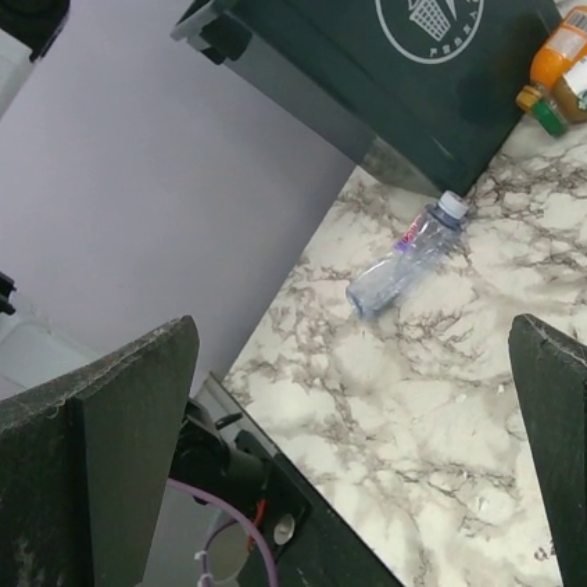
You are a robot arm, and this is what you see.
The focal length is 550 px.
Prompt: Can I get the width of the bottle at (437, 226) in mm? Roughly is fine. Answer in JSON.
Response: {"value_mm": 43}

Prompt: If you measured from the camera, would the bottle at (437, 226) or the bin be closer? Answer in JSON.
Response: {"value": "bin"}

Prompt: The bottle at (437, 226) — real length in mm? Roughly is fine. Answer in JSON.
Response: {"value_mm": 175}

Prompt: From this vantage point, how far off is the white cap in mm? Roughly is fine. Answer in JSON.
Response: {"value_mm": 598}

